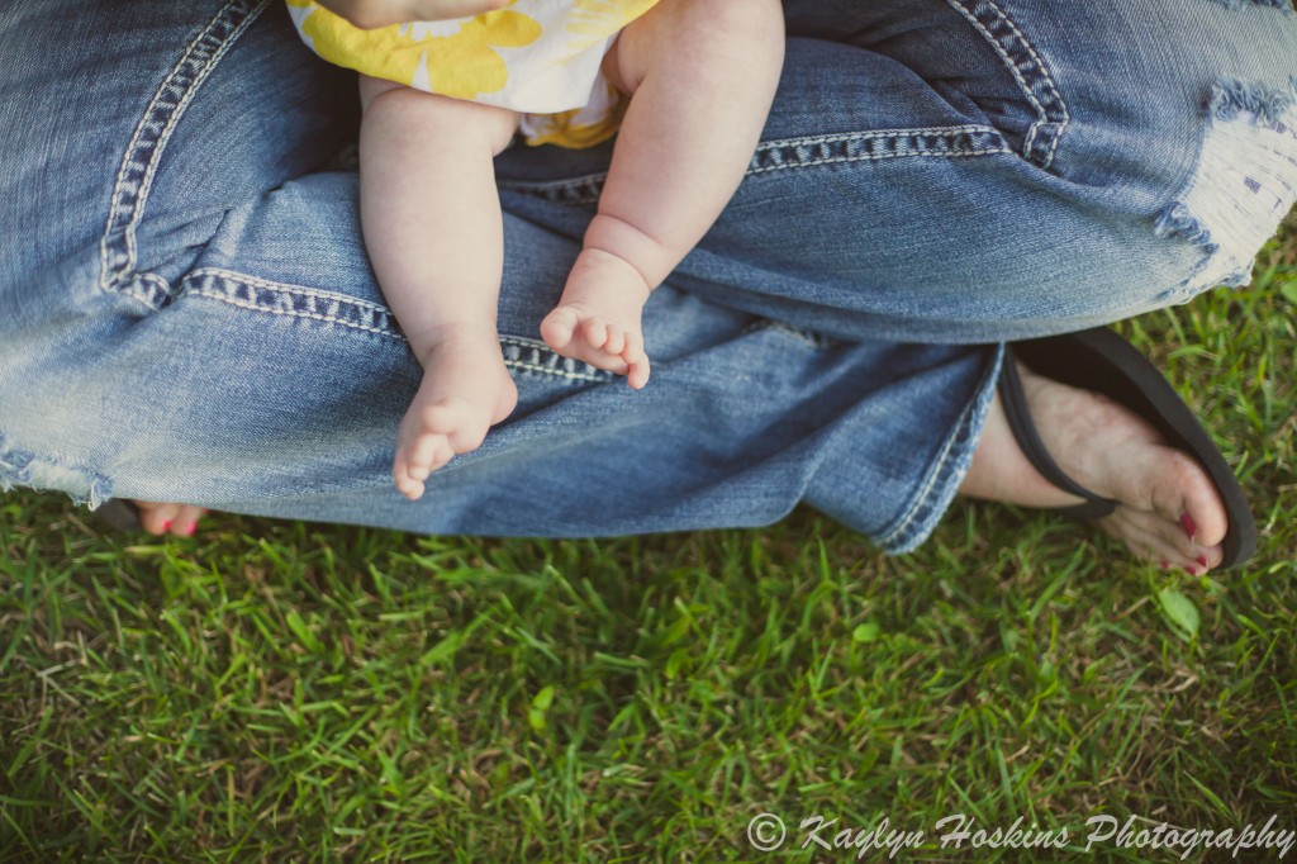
Before the grasp: does the black flip flop near (1135, 394) fit within a 0.26 meters grip aperture? (Y/N) Y
What's the distance from my viewpoint to the black flip flop near (1135, 394)? Report lengths in m. Reply in plain English. The distance between the lens and the black flip flop near (1135, 394) is 0.896 meters.
